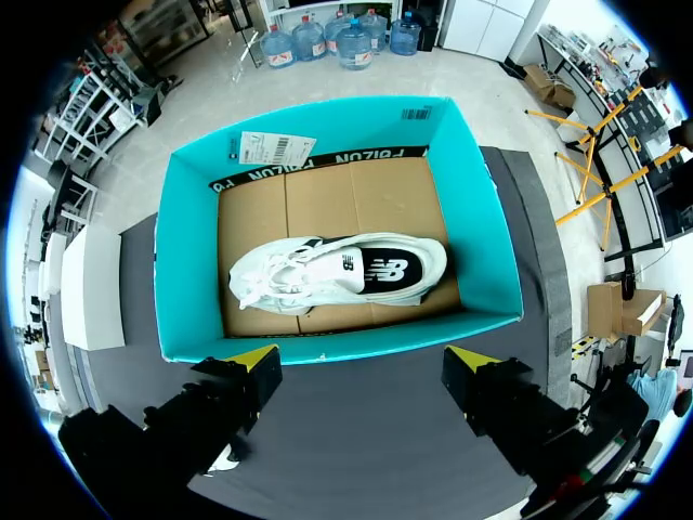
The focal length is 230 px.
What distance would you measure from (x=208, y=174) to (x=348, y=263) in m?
0.291

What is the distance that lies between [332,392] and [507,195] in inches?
18.80

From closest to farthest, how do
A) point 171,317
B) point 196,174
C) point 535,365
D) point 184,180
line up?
point 171,317
point 184,180
point 196,174
point 535,365

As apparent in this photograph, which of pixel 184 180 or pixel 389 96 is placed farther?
pixel 184 180

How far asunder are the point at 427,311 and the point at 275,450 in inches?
14.86

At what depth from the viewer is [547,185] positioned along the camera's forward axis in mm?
1222

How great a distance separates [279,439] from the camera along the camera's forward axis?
0.301 m

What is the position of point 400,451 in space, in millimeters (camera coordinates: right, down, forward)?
(66, 325, 300)

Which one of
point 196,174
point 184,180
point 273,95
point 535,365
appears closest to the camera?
point 184,180

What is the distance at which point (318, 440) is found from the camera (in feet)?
0.995

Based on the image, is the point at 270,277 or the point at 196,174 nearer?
the point at 270,277

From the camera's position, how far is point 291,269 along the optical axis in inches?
10.15

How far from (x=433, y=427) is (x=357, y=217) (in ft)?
1.251

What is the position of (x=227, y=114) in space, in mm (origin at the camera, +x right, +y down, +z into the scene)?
(-1113, -1257, 1316)

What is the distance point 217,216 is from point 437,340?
401 millimetres

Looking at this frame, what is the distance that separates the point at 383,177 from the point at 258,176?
21.9cm

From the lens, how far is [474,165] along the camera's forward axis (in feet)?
0.733

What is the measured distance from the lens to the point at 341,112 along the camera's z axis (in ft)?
0.787

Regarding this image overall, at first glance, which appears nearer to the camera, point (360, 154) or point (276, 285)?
point (276, 285)

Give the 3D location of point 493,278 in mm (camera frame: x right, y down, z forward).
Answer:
(151, 14, 234)

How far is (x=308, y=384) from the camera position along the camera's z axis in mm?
320

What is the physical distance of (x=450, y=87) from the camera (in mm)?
1372

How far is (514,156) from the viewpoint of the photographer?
385 millimetres
